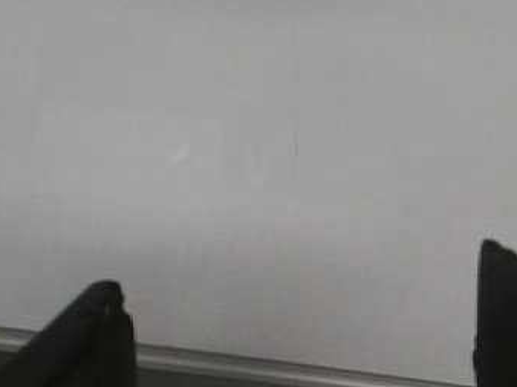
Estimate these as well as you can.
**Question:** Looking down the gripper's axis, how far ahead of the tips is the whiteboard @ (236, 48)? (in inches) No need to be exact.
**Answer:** 9in

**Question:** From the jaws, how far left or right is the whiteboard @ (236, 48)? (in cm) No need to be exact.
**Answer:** 3cm left

